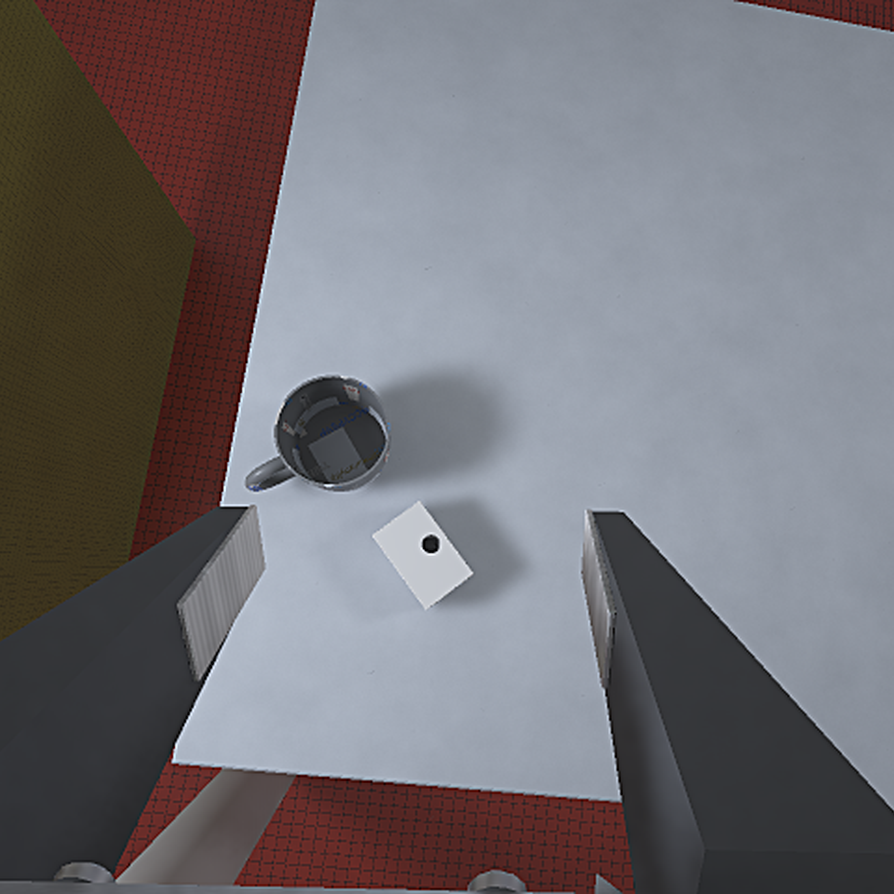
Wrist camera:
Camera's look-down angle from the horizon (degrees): 80
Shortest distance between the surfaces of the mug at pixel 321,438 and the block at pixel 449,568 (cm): 3
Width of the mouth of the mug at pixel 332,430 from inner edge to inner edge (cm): 7
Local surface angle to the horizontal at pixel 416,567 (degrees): 0
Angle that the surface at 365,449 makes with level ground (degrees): 0
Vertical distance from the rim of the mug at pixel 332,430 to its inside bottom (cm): 6
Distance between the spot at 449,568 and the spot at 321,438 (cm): 14
